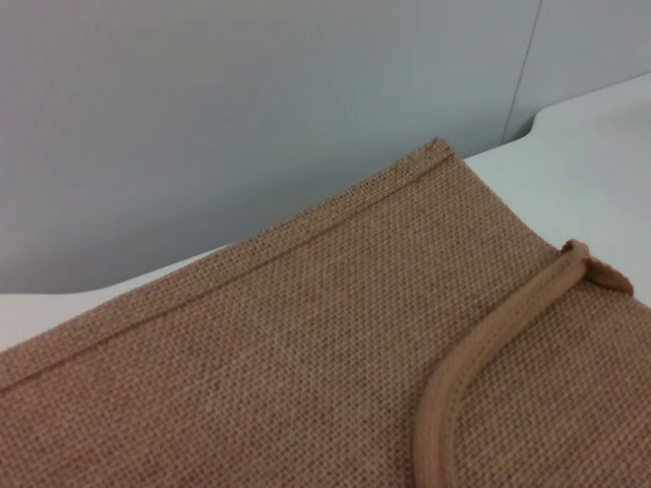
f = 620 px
what is distance of point (454, 19) to the camera
A rough figure will do.
About 15 inches
Compute the depth of point (352, 310) in camera coordinates. A rough figure will do.
About 10 inches
What's the distance from my viewpoint to point (19, 227)? A rough figure will do.
About 11 inches
